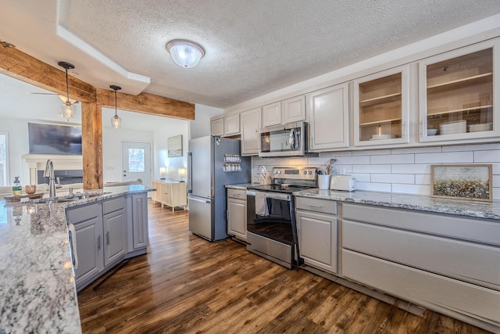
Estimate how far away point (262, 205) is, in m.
2.826
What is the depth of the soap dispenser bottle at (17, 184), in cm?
218.9
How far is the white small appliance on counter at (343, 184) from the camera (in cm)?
250.0
